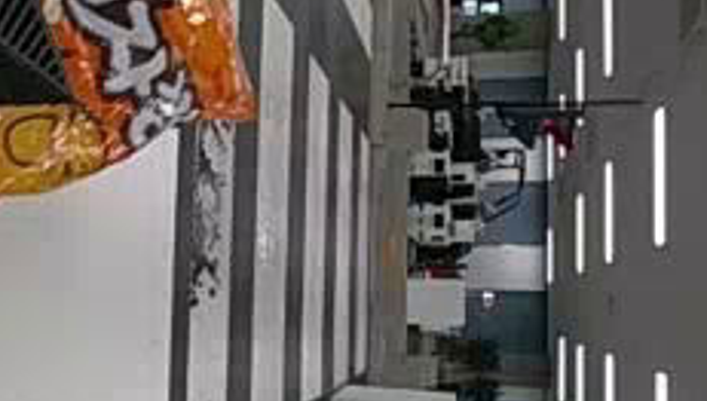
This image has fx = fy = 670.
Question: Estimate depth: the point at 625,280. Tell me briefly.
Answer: The camera is 24.8 feet from the point at 625,280.

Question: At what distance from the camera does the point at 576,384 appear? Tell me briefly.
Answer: The depth is 34.6 feet.

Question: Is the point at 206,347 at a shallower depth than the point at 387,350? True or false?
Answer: true

